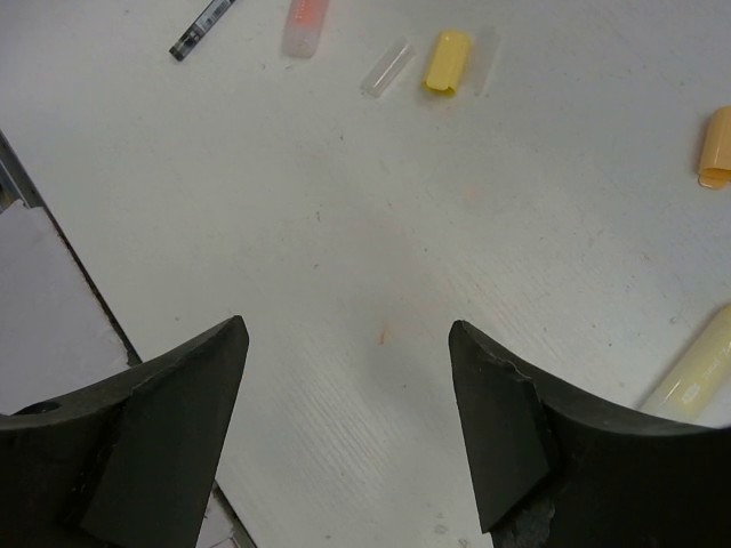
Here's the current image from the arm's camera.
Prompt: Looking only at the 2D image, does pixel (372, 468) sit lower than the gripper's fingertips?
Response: yes

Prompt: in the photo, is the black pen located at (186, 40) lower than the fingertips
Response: no

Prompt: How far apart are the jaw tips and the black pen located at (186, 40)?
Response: 28.5 cm

